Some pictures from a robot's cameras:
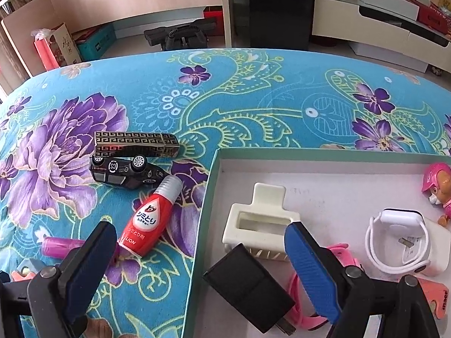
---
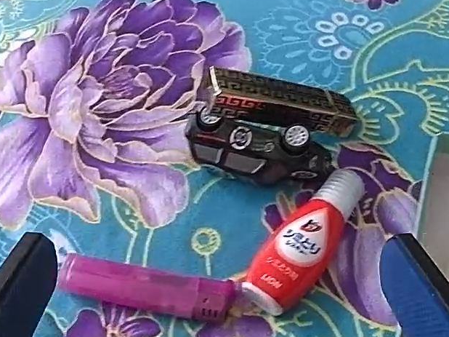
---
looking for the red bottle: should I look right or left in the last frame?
right
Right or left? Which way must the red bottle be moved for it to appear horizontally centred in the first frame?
right
